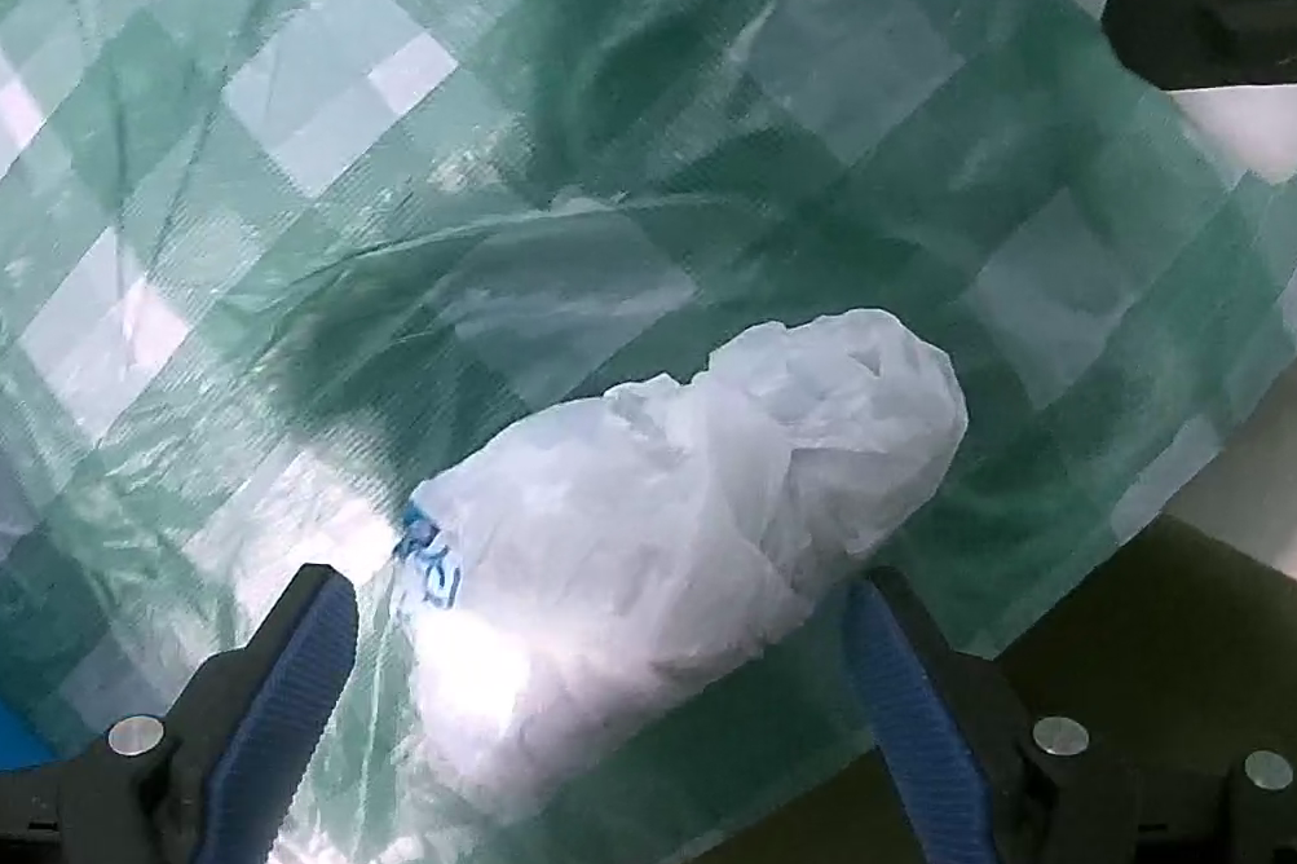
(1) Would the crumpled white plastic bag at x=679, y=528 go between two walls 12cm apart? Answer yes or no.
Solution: yes
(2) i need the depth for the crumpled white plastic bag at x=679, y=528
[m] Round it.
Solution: approx. 0.11m
